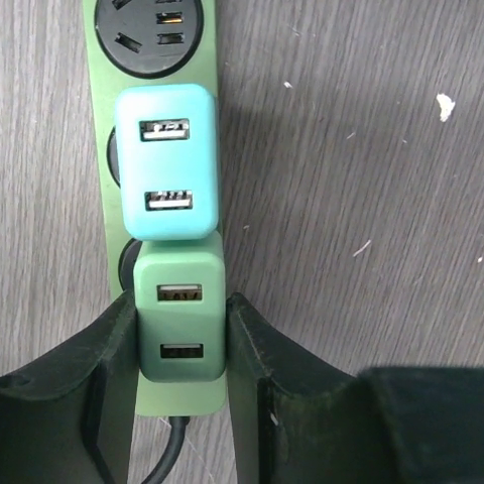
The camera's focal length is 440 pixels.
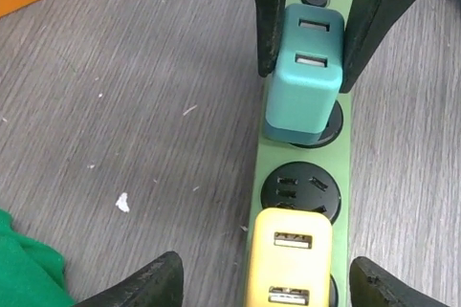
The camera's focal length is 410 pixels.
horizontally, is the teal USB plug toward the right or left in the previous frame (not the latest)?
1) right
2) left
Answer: 2) left
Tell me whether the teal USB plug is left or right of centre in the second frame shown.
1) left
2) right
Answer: 2) right
